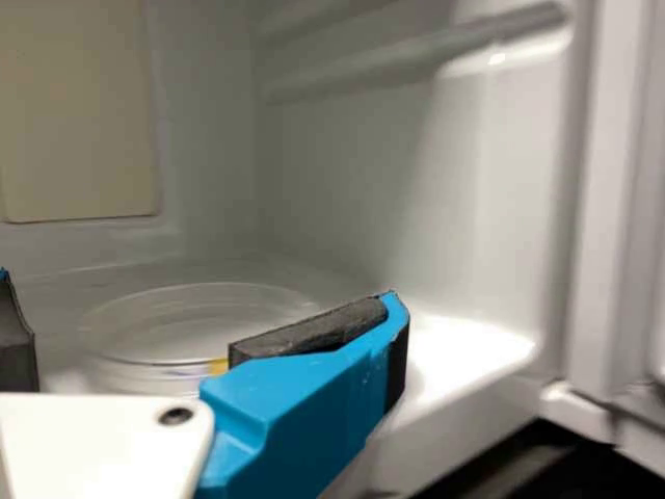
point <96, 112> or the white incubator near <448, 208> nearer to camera the white incubator near <448, 208>
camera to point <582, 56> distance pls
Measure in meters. approximately 0.174 meters
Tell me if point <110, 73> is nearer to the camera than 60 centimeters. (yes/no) yes
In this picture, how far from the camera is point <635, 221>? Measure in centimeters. approximately 17.0 centimeters
